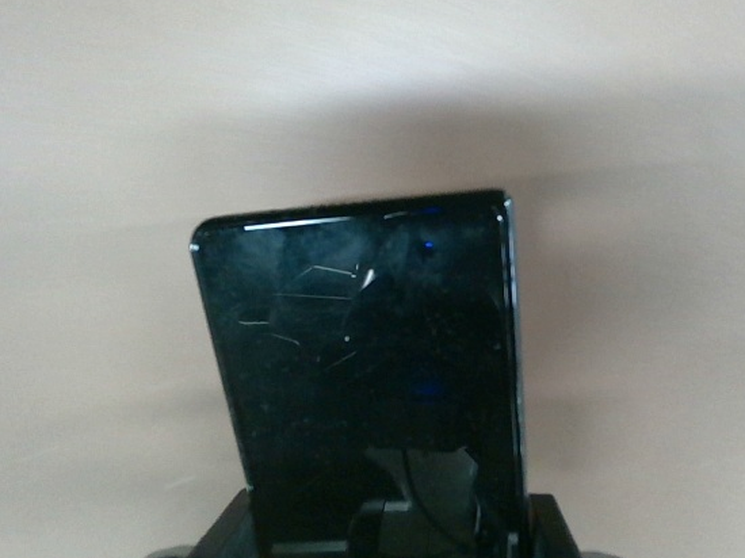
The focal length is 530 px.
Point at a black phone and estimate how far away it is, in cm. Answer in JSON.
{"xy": [362, 318], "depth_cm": 11.5}
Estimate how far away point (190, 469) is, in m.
0.206
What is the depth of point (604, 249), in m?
0.168
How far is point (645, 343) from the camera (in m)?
0.180
